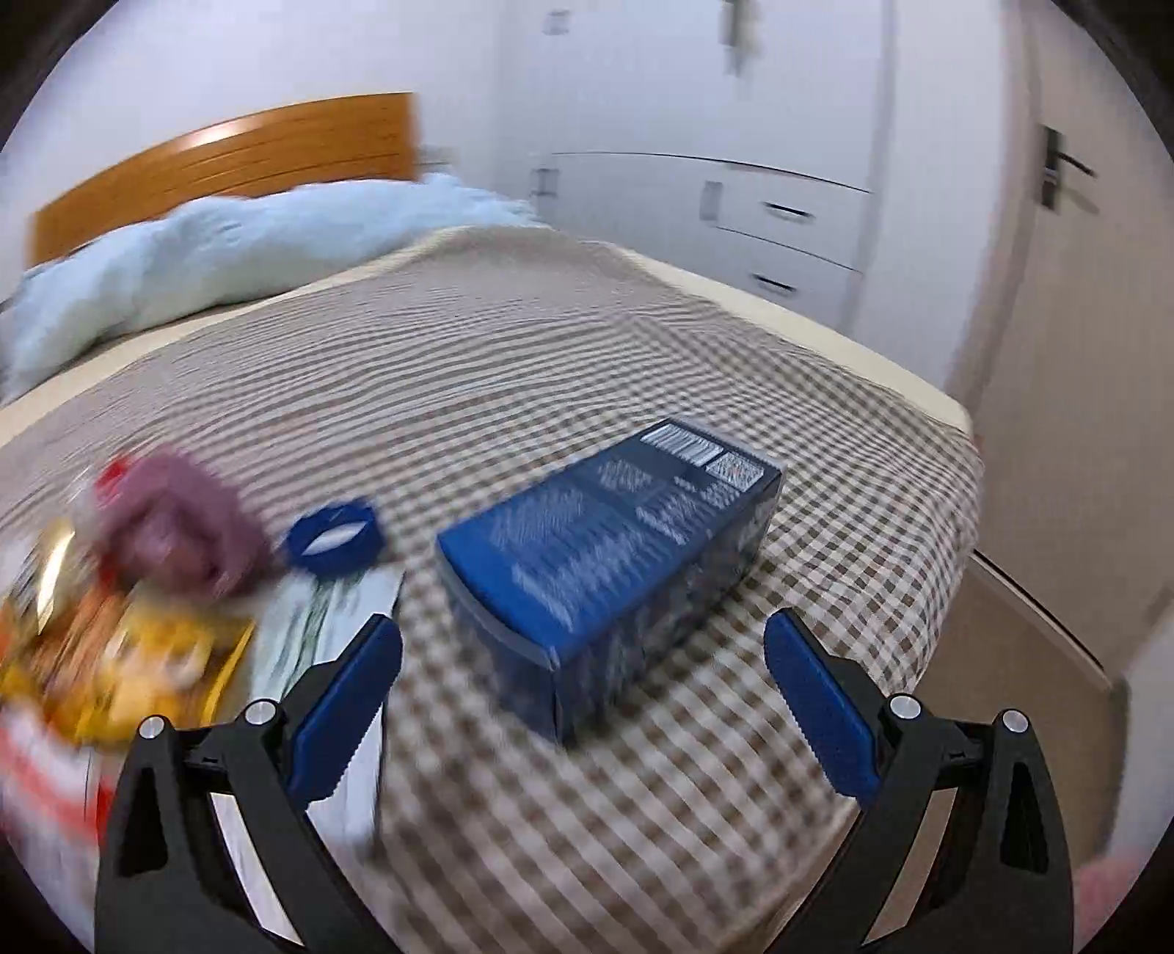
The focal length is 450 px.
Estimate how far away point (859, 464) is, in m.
0.281
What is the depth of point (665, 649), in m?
0.158
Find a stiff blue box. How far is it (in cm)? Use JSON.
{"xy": [610, 559], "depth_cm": 12.6}
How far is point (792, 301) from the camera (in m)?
1.013
